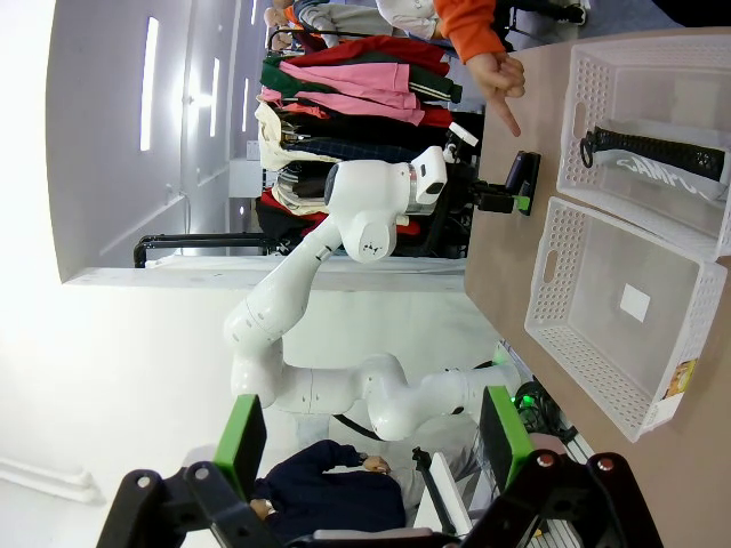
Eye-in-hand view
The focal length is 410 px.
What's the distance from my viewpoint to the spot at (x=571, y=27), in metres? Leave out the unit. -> 1.62
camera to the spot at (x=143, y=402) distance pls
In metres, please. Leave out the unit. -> 1.97
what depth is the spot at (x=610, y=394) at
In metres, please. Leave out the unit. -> 0.44
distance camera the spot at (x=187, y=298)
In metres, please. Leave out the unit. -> 1.82
